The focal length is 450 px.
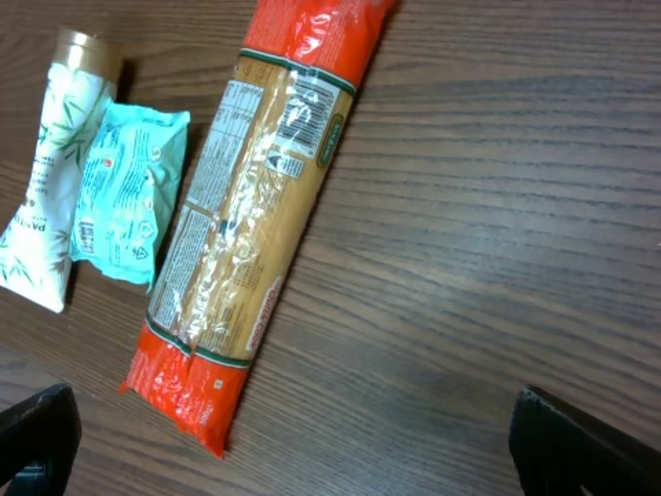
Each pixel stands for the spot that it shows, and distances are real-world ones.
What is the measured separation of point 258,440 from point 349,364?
8.2 cm

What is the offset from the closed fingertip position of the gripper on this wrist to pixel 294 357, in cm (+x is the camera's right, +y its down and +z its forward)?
(-1.6, 3.6, 19.2)

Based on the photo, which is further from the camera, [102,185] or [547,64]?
[102,185]

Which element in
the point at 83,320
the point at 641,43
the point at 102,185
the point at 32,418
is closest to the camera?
the point at 32,418

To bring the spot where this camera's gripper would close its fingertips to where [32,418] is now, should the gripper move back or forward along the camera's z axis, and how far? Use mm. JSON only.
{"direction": "back", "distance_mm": 20}

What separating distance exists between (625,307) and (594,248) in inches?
1.27

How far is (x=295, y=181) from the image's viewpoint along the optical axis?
26.6 centimetres

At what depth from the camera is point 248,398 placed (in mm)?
294

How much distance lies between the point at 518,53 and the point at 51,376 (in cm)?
41.2

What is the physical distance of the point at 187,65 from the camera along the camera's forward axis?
33.1 cm

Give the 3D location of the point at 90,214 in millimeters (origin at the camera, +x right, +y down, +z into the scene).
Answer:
(-177, -25, 314)

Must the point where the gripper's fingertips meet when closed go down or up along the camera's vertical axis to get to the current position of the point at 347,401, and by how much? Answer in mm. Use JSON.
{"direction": "down", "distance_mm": 59}

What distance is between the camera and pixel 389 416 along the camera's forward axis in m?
0.27

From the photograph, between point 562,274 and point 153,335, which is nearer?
point 562,274

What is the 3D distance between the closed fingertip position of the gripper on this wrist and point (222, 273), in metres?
0.18

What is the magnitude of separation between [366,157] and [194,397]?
18.3cm

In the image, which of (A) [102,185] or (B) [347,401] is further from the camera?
(A) [102,185]

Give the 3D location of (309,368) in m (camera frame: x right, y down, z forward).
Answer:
(-0.014, 0.076, 0.283)

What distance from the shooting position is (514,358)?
0.25 meters

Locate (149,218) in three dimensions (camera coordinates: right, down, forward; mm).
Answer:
(-128, -21, 304)

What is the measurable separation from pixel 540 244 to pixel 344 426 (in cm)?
15.3

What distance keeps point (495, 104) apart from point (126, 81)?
0.919ft

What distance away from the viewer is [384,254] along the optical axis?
273mm

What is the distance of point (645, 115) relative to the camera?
23.8cm

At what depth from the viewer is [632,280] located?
0.23 m

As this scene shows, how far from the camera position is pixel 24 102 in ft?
1.27

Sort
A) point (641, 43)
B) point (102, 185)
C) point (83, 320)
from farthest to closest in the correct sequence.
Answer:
point (83, 320), point (102, 185), point (641, 43)
